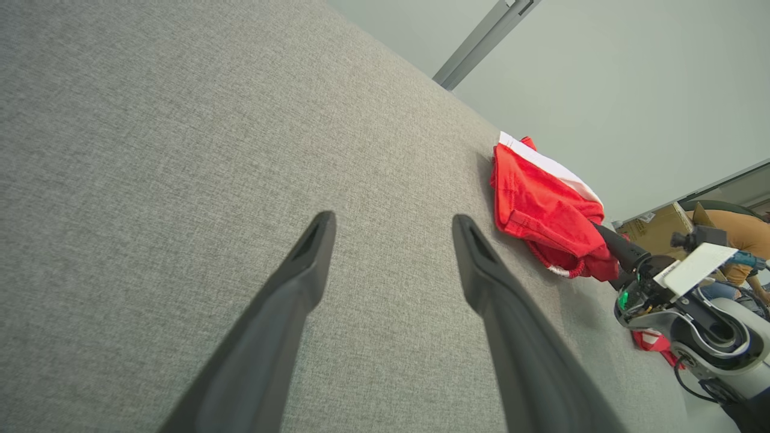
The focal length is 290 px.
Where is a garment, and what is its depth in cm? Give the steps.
Pixel: (541, 210)
Opposite edges: (493, 167), (618, 268)
Size in the image = sqrt((618 - 493)**2 + (268 - 167)**2) = 161 px
True size ~ 17.6 cm
Depth = focal length * true size / size in the image = 290 * 17.6 / 161 = 31.7 cm
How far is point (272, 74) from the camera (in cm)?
23.0
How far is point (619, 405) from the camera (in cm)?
30.7
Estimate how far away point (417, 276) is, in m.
0.22
